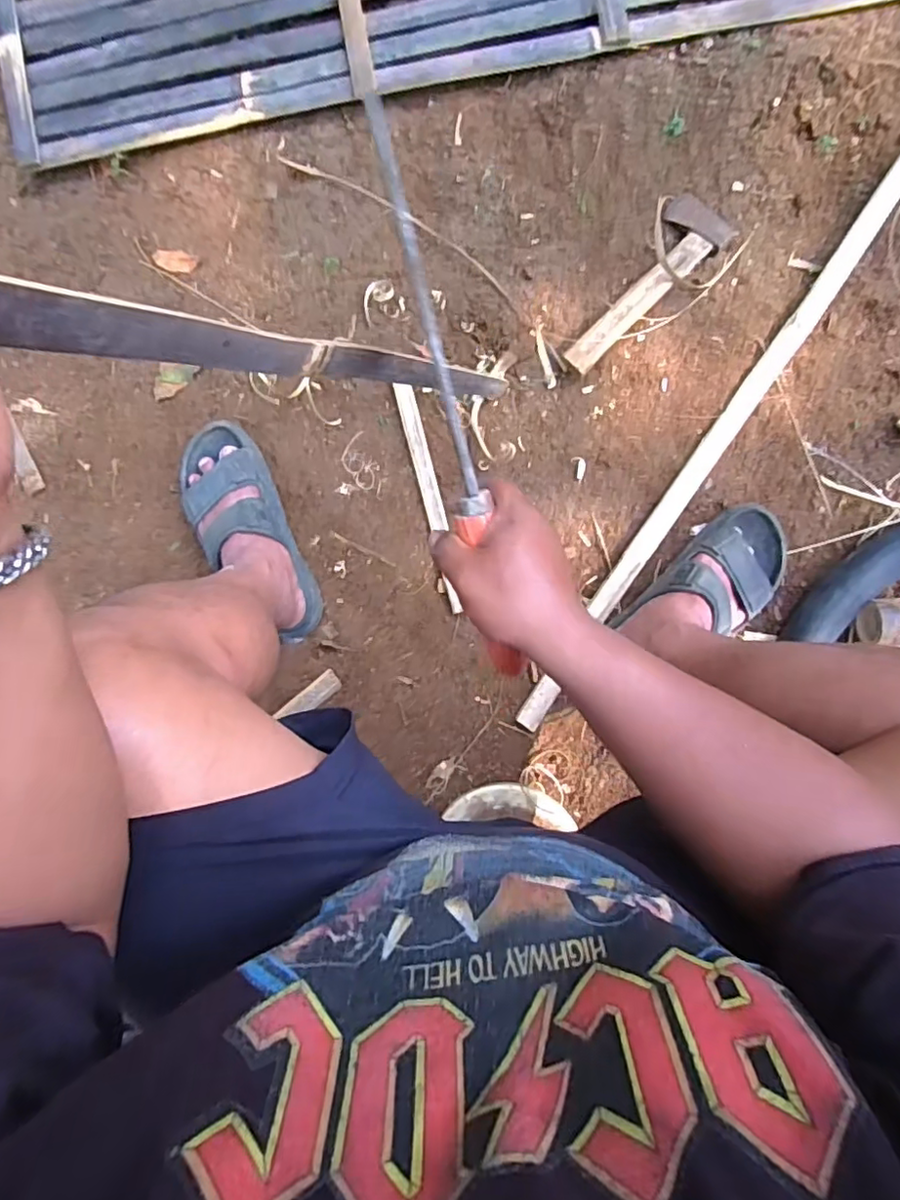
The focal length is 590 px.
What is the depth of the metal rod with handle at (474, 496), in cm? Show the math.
Endpoints: (375, 93), (504, 673)
Actual size ~ 38.3 cm
Size in the image = sqrt((504 - 375)**2 + (673 - 93)**2) = 594 px
Distance = focal length * actual size / size in the image = 590 * 38.3 / 594 = 38.0 cm
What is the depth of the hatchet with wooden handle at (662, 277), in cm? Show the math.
Endpoints: (562, 360), (720, 217)
Actual size ~ 27.4 cm
Size in the image = sqrt((720 - 562)**2 + (360 - 217)**2) = 213 px
Distance = focal length * actual size / size in the image = 590 * 27.4 / 213 = 75.9 cm
